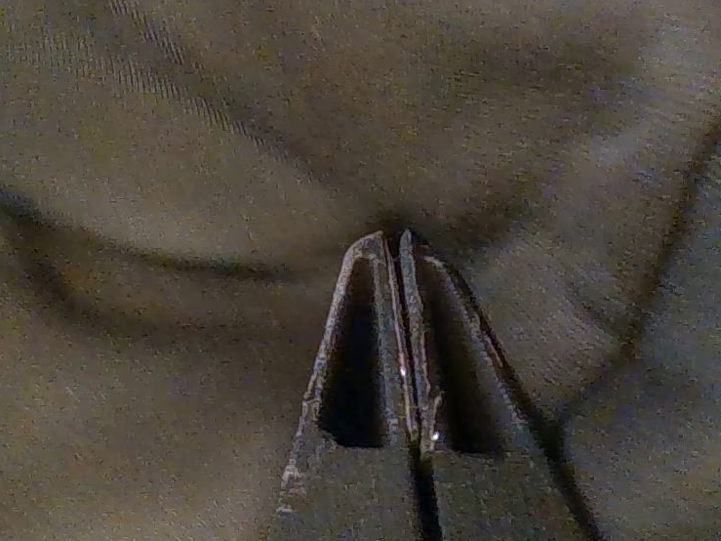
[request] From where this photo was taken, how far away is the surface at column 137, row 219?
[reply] approximately 14 cm
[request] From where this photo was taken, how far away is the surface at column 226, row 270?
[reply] approximately 15 cm
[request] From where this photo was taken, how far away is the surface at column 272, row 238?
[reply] approximately 14 cm
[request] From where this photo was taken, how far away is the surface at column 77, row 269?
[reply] approximately 15 cm
